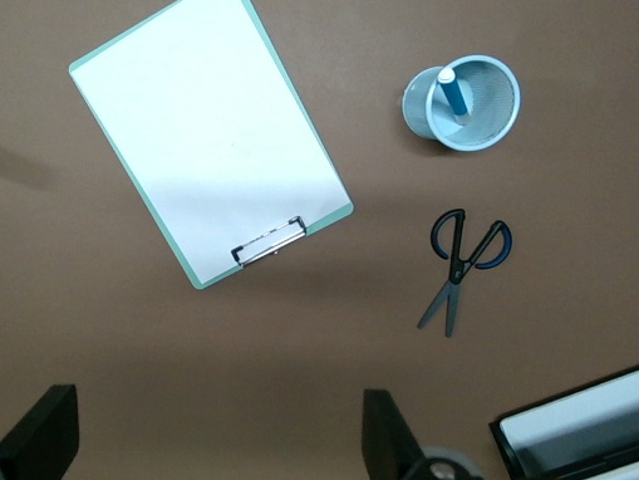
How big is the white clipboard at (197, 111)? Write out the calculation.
Actual span: about 30.6 cm
Edges: (150, 18), (270, 253)
Span in the image = sqrt((270 - 150)^2 + (253 - 18)^2) = 264 px
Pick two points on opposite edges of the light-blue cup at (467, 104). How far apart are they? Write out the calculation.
Actual span: about 11.5 cm
Edges: (408, 124), (519, 87)
Span in the image = sqrt((519 - 408)^2 + (124 - 87)^2) = 117 px
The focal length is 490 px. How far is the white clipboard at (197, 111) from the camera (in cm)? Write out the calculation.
Distance from the camera = focal length * actual span / span in the image = 490 * 30.6 / 264 = 56.8 cm
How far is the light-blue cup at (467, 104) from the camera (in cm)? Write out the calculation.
Distance from the camera = focal length * actual span / span in the image = 490 * 11.5 / 117 = 48.2 cm
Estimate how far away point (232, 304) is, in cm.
61.8
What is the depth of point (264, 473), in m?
0.666
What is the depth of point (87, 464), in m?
0.675
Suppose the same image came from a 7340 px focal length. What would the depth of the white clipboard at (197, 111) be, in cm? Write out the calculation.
Distance from the camera = focal length * actual span / span in the image = 7340 * 30.6 / 264 = 850.8 cm
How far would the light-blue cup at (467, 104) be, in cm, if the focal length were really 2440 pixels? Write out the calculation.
Distance from the camera = focal length * actual span / span in the image = 2440 * 11.5 / 117 = 239.8 cm
